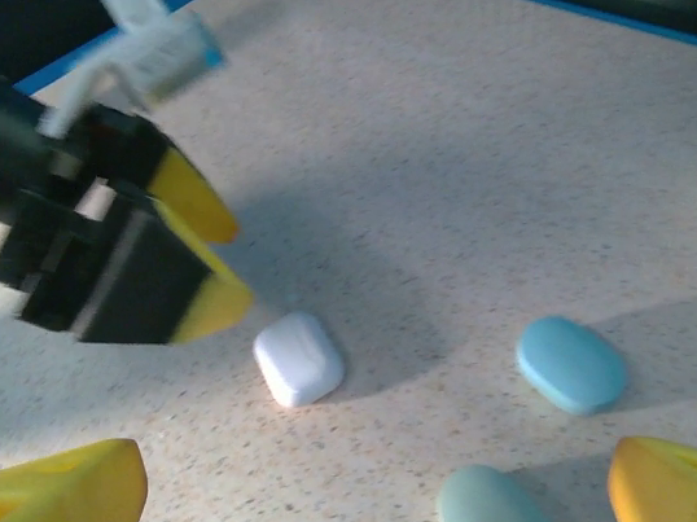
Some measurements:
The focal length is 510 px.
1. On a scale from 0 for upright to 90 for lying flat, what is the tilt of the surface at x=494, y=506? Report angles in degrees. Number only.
88
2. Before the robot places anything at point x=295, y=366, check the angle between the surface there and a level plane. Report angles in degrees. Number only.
5
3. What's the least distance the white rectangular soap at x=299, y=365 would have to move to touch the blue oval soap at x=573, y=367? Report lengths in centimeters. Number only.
10.1
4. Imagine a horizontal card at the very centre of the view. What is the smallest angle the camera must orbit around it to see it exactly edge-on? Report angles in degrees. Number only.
51
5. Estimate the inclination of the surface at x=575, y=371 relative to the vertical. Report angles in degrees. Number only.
86
